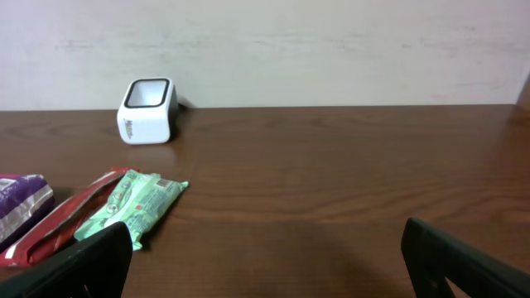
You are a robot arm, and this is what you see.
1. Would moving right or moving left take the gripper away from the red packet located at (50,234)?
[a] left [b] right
b
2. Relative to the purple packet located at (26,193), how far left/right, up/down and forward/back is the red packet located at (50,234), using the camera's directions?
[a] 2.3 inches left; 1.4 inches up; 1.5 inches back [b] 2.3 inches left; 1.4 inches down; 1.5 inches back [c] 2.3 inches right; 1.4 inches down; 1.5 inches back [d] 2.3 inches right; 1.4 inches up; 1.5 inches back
c
